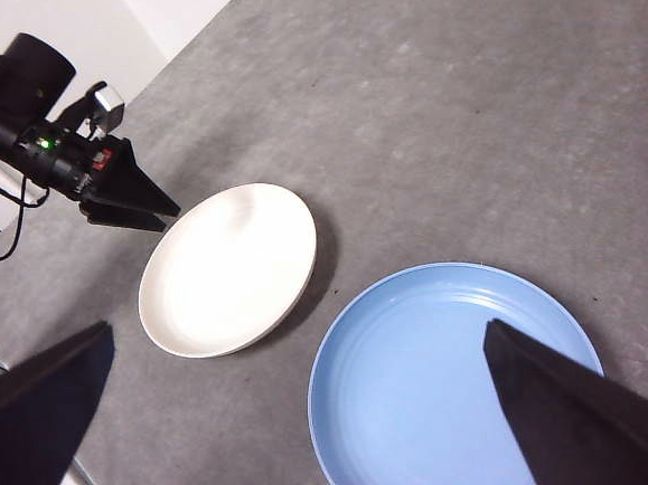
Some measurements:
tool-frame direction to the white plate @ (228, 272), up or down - down
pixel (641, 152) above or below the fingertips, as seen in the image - above
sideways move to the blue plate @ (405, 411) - 7.7 centimeters to the right
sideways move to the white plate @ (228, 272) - 7.2 centimeters to the left
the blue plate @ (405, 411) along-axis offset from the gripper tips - 18.6 centimeters
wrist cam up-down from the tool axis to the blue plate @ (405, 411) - 19.4 centimeters down
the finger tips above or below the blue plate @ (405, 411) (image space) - above
